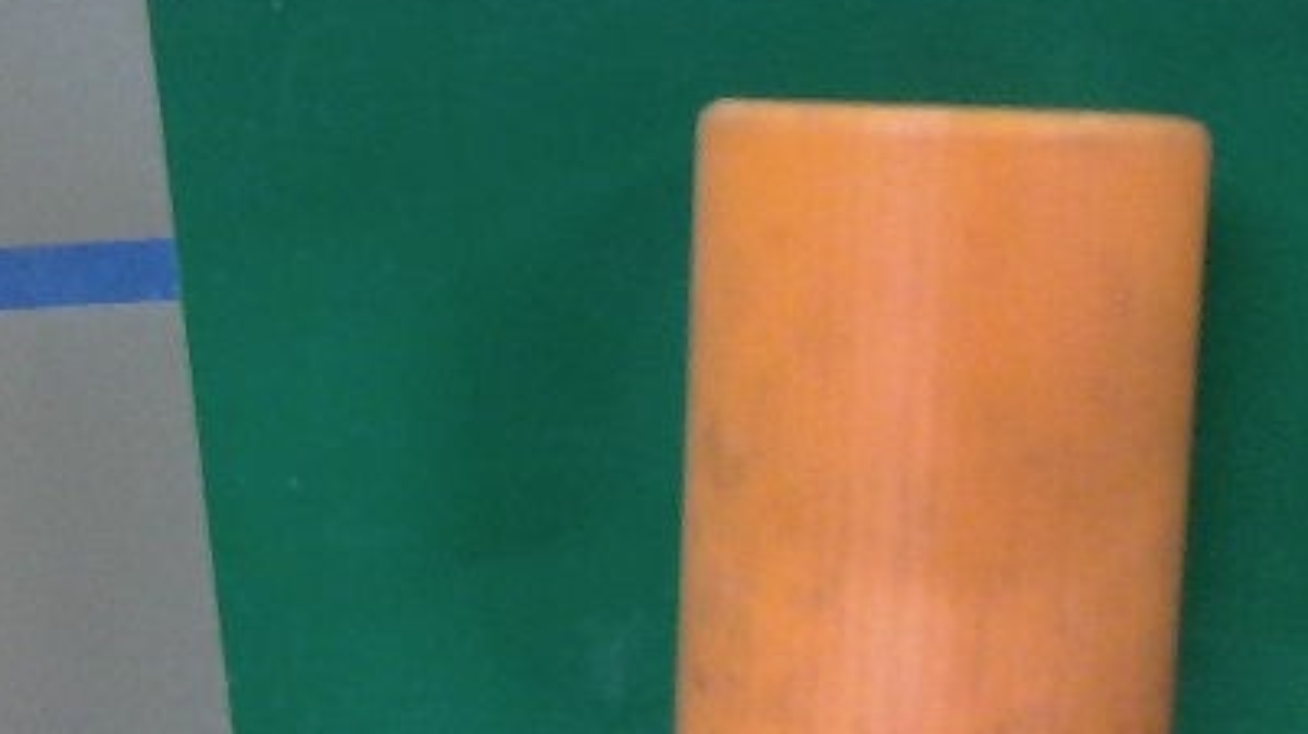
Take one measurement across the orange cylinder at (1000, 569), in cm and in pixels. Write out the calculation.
Actual size ≈ 4.4 cm
Edges: (685, 557), (1177, 576)
Size in pixels = sqrt((1177 - 685)^2 + (576 - 557)^2) = 492 px
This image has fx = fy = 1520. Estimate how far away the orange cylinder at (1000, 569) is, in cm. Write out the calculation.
Depth = focal length * actual size / size in pixels = 1520 * 4.4 / 492 = 13.6 cm
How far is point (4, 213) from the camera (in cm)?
23.9
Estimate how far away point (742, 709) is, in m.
0.13
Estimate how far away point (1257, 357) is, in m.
0.15
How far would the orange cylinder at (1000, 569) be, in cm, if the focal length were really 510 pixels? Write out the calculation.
Depth = focal length * actual size / size in pixels = 510 * 4.4 / 492 = 4.6 cm
